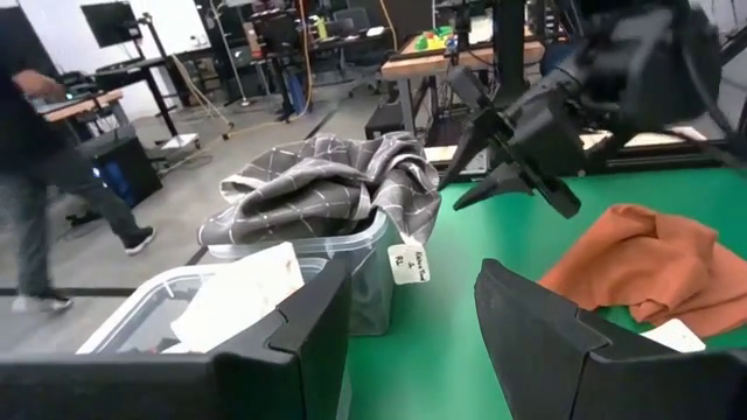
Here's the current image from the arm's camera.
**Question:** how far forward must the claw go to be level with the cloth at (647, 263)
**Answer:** 10.3 in

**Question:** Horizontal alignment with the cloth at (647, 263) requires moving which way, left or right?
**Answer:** Right

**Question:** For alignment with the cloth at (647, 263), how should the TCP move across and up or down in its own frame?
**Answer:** 10.9 in to the right; 5.1 in down

